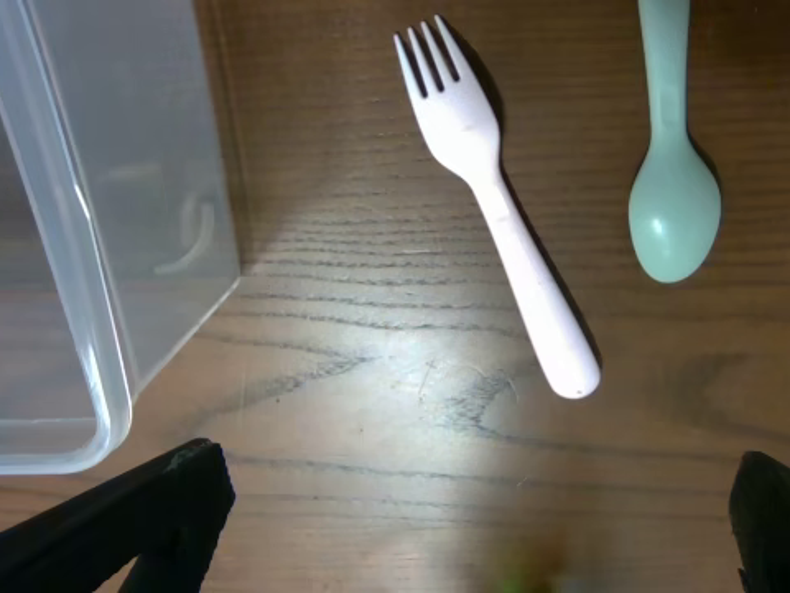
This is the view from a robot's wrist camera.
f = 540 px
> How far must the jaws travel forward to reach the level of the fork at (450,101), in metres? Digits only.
0.119
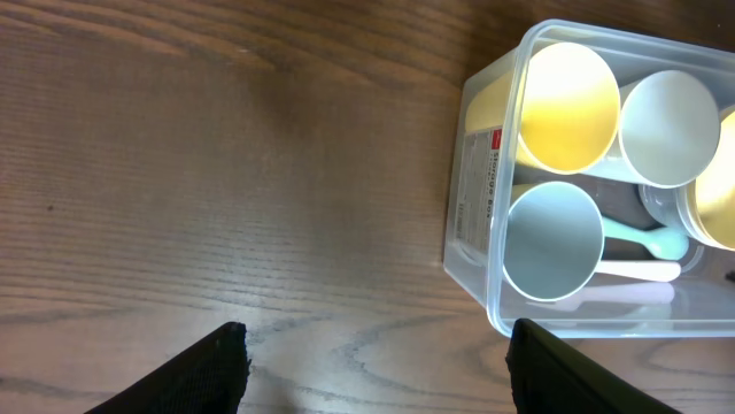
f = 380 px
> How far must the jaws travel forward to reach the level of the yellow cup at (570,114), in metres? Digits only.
0.186
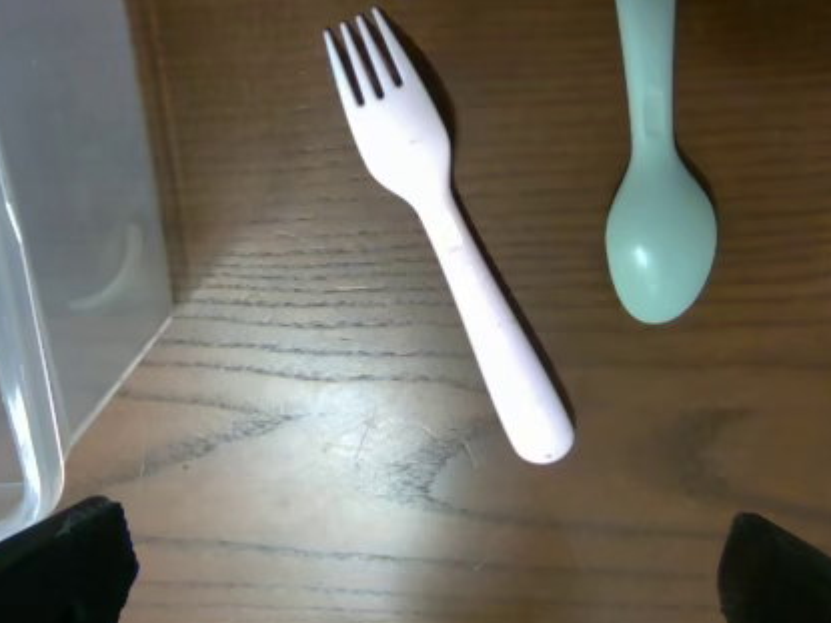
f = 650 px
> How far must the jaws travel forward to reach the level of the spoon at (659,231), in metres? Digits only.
0.119
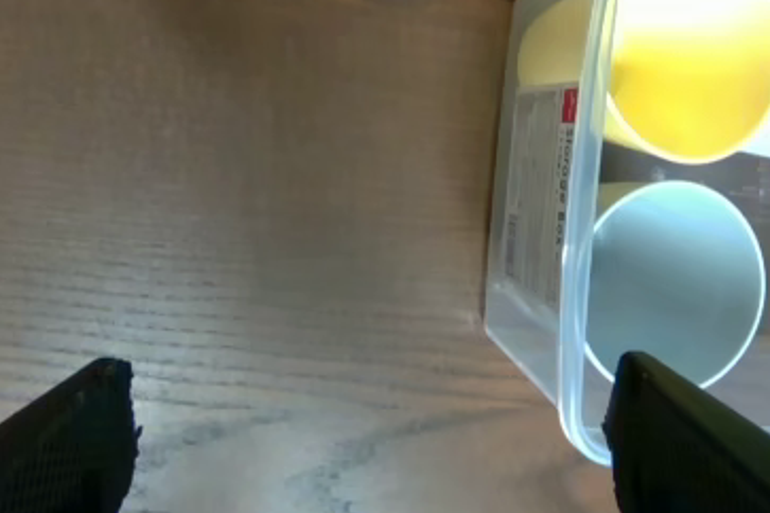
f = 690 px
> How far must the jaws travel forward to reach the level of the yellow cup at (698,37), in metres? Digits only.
0.189
